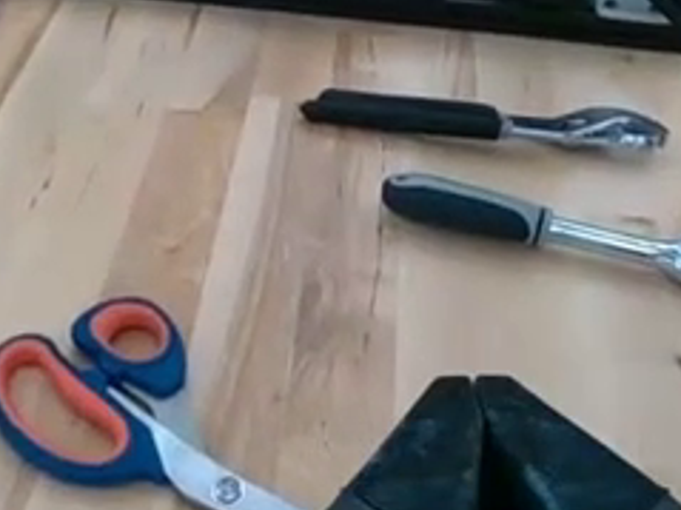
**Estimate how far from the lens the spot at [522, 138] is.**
51.8cm

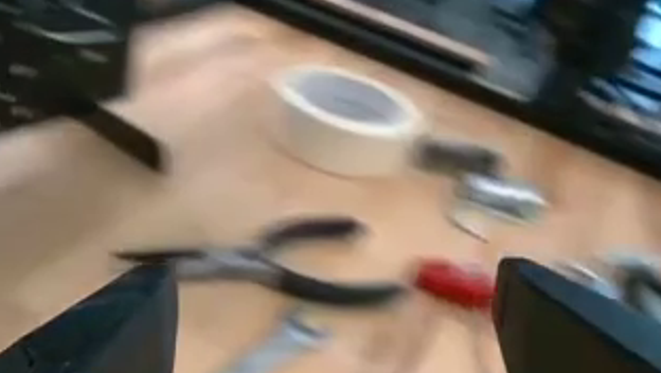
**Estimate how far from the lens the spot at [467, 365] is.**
36.8cm

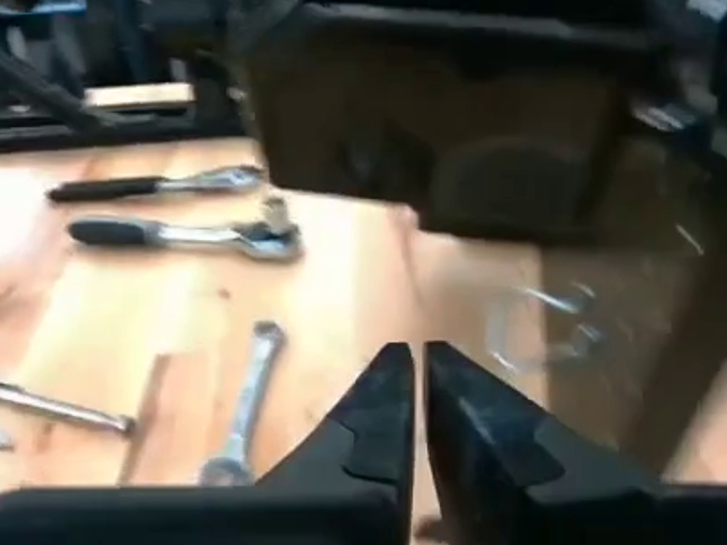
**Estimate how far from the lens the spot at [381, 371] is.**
9.1cm

